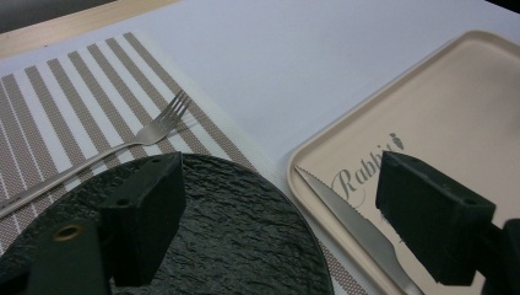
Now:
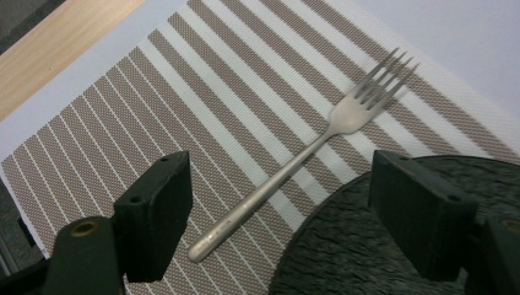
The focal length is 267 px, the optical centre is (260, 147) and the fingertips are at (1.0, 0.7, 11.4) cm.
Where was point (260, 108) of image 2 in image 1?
[88, 122]
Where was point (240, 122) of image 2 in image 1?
[69, 128]
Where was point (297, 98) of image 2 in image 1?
[119, 118]
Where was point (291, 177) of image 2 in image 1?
[90, 168]
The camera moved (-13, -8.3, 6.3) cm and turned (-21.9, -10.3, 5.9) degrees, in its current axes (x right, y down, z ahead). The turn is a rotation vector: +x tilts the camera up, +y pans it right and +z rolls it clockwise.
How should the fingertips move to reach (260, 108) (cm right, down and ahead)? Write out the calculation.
Match in image 1: (88, 122)
Lens distortion: small
Without the rotation = (88, 122) rotated by (21.9, 10.3, -5.9) degrees = (130, 34)
Parallax in x = 130 - 260 = -130 px
Pixels from centre = 130 - 260 = -130 px
Depth = (focal length · move right - pixels from centre · move ahead) / parallax = (267 · (-13) - (-130) · 6.3) / (-130) = (-3471 - (-819)) / (-130) = -2652 / (-130) = 20.4 cm
Right of the camera = (x - centre x) · depth / focal length = (260 - 260) · 20.4 / 267 = 0.0 cm
Down from the camera = (y - centre y) · depth / focal length = (108 - 147) · 20.4 / 267 = -3.0 cm
From the fingertips = (right, down, depth) - fingertips = (0.0, -3.0, 20.4) - (1.0, 0.7, 11.4) = (-1.0, -3.7, 9.0) cm
Would the fingertips close on that exact spot? no
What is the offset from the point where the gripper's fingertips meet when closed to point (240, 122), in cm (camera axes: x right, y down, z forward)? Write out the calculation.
Match in image 1: (69, 128)
Lens distortion: small
Without the rotation = (69, 128) rotated by (21.9, 10.3, -5.9) degrees = (115, 43)
Parallax in x = 115 - 240 = -125 px
Pixels from centre = 115 - 260 = -145 px
Depth = (focal length · move right - pixels from centre · move ahead) / parallax = (267 · (-13) - (-145) · 6.3) / (-125) = (-3471 - (-913.5)) / (-125) = -2557.5 / (-125) = 20.5 cm
Right of the camera = (x - centre x) · depth / focal length = (240 - 260) · 20.5 / 267 = -1.5 cm
Down from the camera = (y - centre y) · depth / focal length = (122 - 147) · 20.5 / 267 = -1.9 cm
From the fingertips = (right, down, depth) - fingertips = (-1.5, -1.9, 20.5) - (1.0, 0.7, 11.4) = (-2.5, -2.6, 9.1) cm
Would the fingertips close on that exact spot? no
